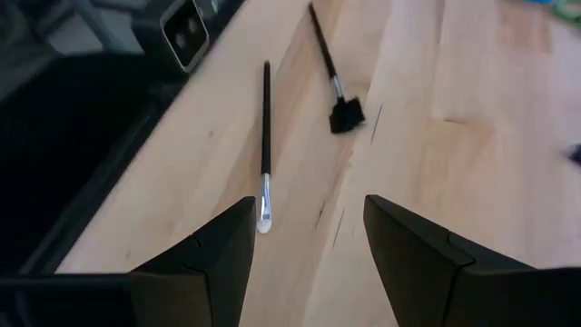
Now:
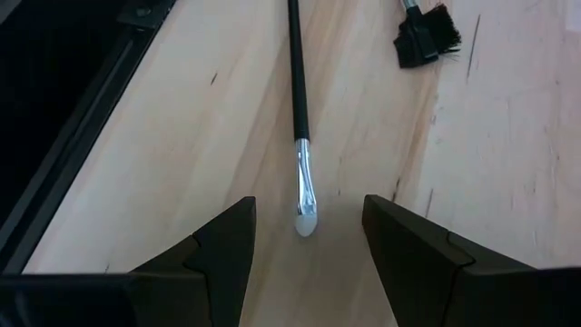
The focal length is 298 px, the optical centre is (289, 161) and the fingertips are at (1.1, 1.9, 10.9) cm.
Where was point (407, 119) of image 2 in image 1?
[333, 165]
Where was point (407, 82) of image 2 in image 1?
[335, 142]
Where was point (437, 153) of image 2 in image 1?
[349, 185]
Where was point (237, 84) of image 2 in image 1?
[225, 139]
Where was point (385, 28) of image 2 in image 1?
[324, 109]
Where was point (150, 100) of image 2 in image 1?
[165, 146]
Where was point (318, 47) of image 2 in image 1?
[280, 119]
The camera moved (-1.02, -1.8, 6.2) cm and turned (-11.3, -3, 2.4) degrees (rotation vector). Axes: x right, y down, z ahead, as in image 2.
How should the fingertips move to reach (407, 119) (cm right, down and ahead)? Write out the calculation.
Match in image 1: (333, 165)
Lens distortion: small
Without the rotation = (333, 165) rotated by (11.3, 3, -2.4) degrees = (349, 103)
Shift in x = 349 - 407 = -58 px
Pixels from centre = 349 - 289 = 60 px
Depth = (focal length × move right - pixels from centre × move ahead) / shift = (298 × (-1.02) - 60 × 6.2) / (-58) = (-303.96 - 372) / (-58) = -675.96 / (-58) = 11.7 cm
Right of the camera = (x - centre x) × depth / focal length = (407 - 289) × 11.7 / 298 = 4.6 cm
Down from the camera = (y - centre y) × depth / focal length = (119 - 161) × 11.7 / 298 = -1.6 cm
From the fingertips = (right, down, depth) - fingertips = (4.6, -1.6, 11.7) - (1.1, 1.9, 10.9) = (3.5, -3.5, 0.8) cm
Between the fingers? no
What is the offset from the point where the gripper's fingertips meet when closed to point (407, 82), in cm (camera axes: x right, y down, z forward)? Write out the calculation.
Match in image 1: (335, 142)
Lens distortion: small
Without the rotation = (335, 142) rotated by (11.3, 3, -2.4) degrees = (351, 79)
Shift in x = 351 - 407 = -56 px
Pixels from centre = 351 - 289 = 62 px
Depth = (focal length × move right - pixels from centre × move ahead) / shift = (298 × (-1.02) - 62 × 6.2) / (-56) = (-303.96 - 384.4) / (-56) = -688.36 / (-56) = 12.3 cm
Right of the camera = (x - centre x) × depth / focal length = (407 - 289) × 12.3 / 298 = 4.9 cm
Down from the camera = (y - centre y) × depth / focal length = (82 - 161) × 12.3 / 298 = -3.3 cm
From the fingertips = (right, down, depth) - fingertips = (4.9, -3.3, 12.3) - (1.1, 1.9, 10.9) = (3.8, -5.2, 1.4) cm
Between the fingers? no
